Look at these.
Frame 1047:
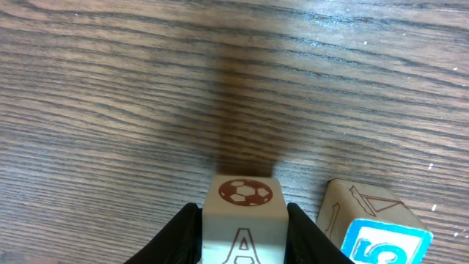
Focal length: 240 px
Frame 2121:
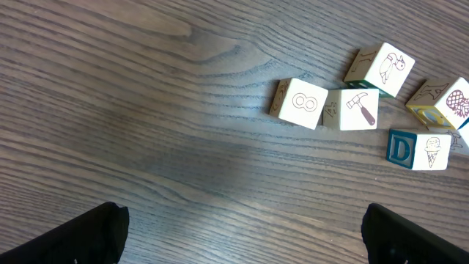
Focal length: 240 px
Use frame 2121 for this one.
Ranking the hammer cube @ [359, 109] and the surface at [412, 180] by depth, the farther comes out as the surface at [412, 180].
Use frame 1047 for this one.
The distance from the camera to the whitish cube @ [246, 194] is 9.4 centimetres.
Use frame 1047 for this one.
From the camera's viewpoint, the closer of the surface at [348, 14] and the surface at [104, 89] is the surface at [348, 14].
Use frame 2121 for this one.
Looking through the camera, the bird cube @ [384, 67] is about 17.2 centimetres away.
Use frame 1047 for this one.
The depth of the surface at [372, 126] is 10.6 centimetres.
